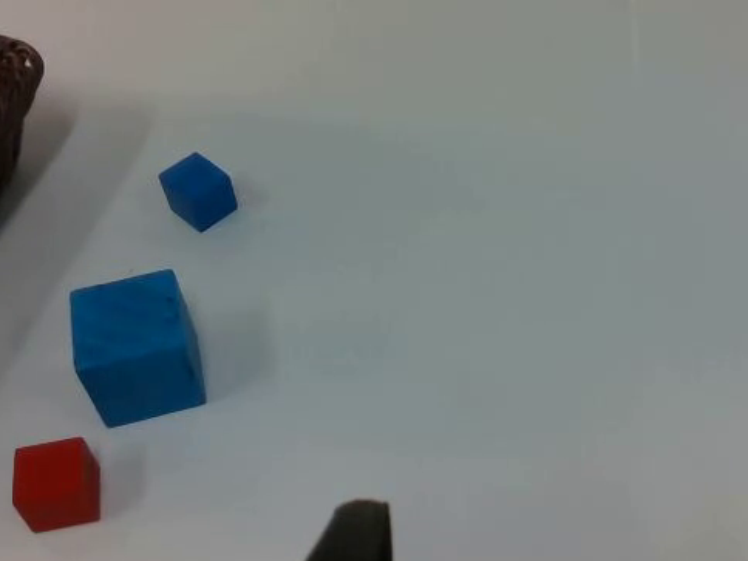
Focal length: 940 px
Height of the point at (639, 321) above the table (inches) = 0.0
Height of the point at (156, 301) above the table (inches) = 1.9
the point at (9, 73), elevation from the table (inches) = 2.7
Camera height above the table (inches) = 15.2
